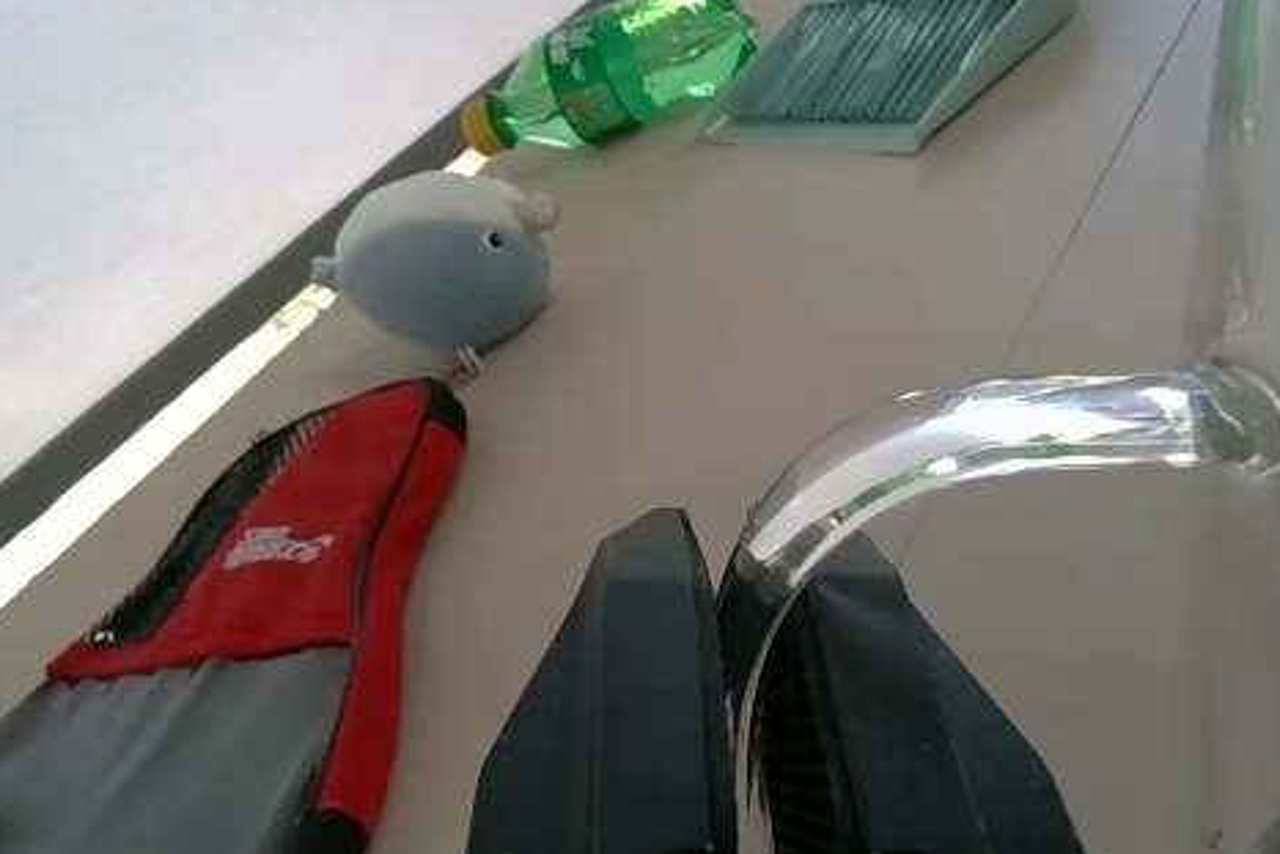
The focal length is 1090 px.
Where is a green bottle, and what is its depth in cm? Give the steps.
Location: (657, 48)
Endpoints: (469, 136), (744, 11)
Apparent size = √((744 − 469)² + (136 − 11)²) = 302 px
True size ≈ 15.9 cm
Distance = focal length × true size / apparent size = 1090 × 15.9 / 302 = 57.4 cm
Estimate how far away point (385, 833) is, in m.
0.251
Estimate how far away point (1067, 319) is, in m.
0.271
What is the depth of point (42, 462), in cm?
63.2
